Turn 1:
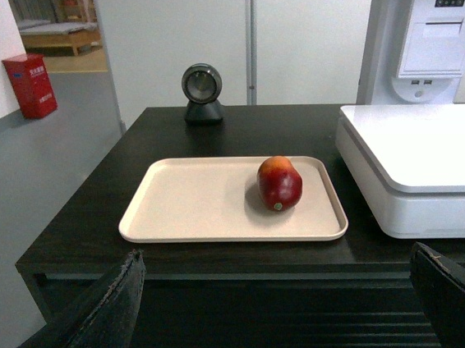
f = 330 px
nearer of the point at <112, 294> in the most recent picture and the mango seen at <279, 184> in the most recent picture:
point at <112, 294> in the most recent picture
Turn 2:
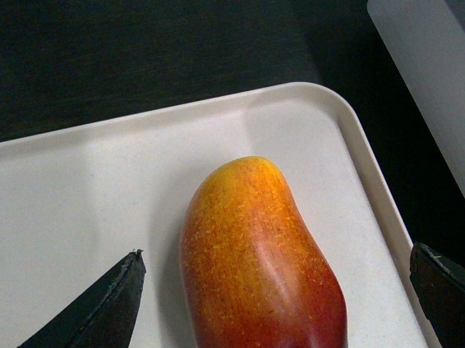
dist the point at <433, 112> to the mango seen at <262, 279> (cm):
12.5
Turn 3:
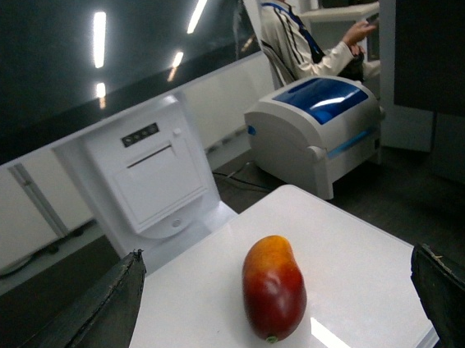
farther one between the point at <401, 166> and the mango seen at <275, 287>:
point at <401, 166>
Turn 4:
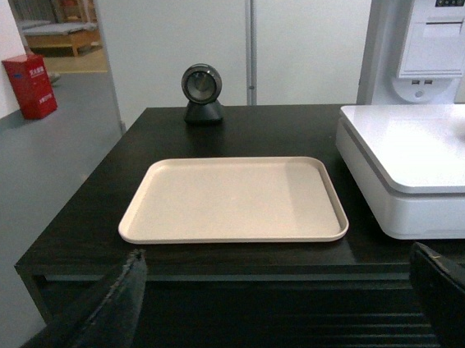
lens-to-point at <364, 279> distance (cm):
37.8
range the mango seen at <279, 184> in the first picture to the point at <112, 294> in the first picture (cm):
37.6
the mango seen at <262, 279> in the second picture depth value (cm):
11.7
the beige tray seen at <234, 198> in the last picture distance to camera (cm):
50.5
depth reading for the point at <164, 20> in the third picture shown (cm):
37.1
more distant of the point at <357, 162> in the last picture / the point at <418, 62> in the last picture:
point at <418, 62> in the last picture
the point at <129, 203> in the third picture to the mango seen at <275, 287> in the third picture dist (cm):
22.6
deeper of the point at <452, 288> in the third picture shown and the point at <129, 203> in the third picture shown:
point at <129, 203> in the third picture shown
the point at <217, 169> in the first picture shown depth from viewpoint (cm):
59.0
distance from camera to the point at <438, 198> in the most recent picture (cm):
36.0
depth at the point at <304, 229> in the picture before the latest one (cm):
44.4
